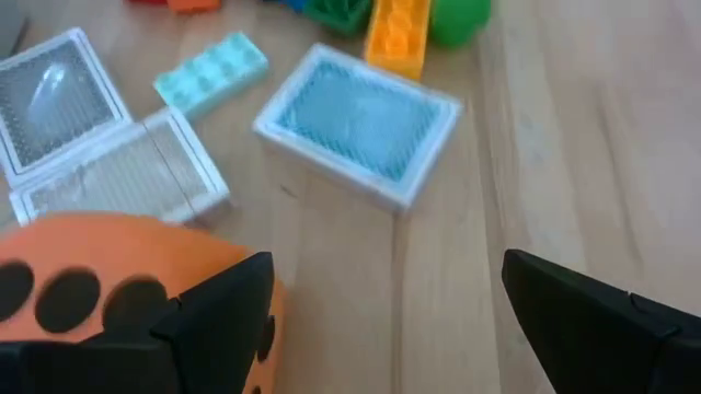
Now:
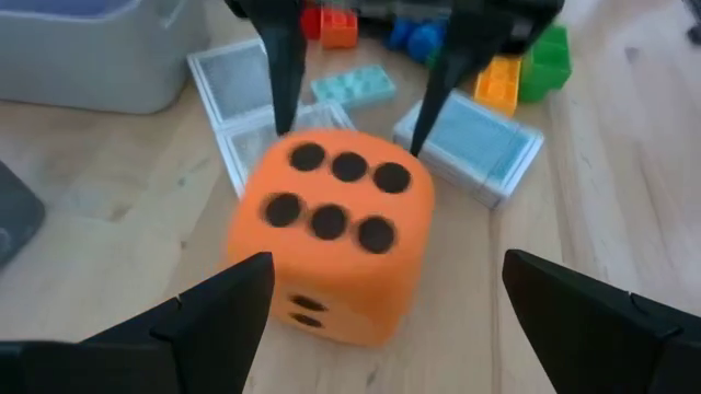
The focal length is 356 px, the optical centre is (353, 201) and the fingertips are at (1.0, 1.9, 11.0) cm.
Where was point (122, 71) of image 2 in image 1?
out of view
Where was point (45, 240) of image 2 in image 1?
out of view
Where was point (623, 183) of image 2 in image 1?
[577, 146]
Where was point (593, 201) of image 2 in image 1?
[534, 181]
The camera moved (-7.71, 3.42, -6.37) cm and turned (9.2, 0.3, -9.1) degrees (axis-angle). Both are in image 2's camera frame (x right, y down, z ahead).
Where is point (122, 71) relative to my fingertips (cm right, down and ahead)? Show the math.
Match in image 1: out of view, so can't triangulate
Estimated depth ≈ 24.3 cm
Right of the camera ≈ -16.0 cm
Down from the camera ≈ -9.0 cm
Offset = (right, down, depth) − fingertips = (-16.0, -9.0, 24.3) − (1.0, 1.9, 11.0) = (-17.0, -10.9, 13.3) cm
Would the fingertips close on that exact spot? no
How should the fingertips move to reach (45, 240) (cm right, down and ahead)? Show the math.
Match in image 1: out of view, so can't triangulate
Estimated depth ≈ 21.6 cm
Right of the camera ≈ -19.0 cm
Down from the camera ≈ 2.4 cm
Offset = (right, down, depth) − fingertips = (-19.0, 2.4, 21.6) − (1.0, 1.9, 11.0) = (-20.0, 0.5, 10.6) cm
Would the fingertips close on that exact spot? no
